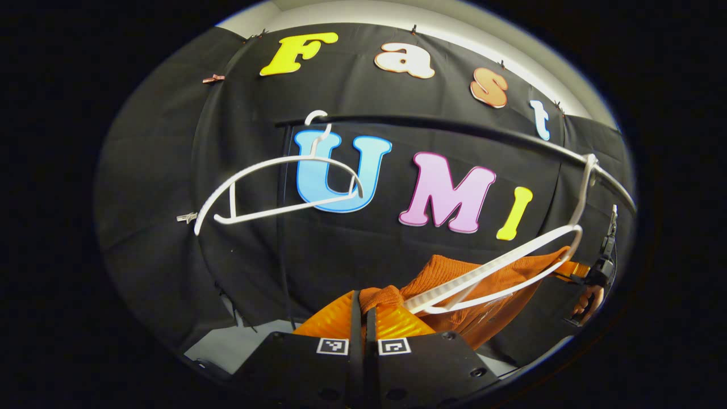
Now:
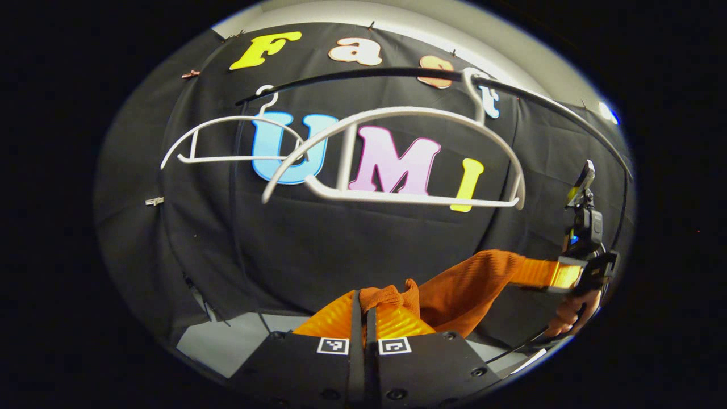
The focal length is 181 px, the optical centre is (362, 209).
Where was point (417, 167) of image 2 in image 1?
[471, 198]
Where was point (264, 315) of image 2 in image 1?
[297, 324]
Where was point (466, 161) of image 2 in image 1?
[517, 190]
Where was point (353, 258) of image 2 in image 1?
[396, 283]
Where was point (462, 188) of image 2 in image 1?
[510, 218]
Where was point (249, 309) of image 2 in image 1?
[280, 317]
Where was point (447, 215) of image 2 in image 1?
[492, 244]
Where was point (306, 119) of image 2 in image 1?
[357, 142]
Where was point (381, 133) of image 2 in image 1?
[437, 160]
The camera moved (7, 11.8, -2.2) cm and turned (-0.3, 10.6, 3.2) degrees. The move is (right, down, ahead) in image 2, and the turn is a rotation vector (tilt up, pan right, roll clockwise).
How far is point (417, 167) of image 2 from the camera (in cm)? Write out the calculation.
Match in image 1: (471, 198)
Lens distortion: too large to triangulate
Depth by eye ≈ 68.5 cm
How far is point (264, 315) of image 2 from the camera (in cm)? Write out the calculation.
Match in image 1: (297, 324)
Lens distortion: too large to triangulate
Depth by eye ≈ 85.2 cm
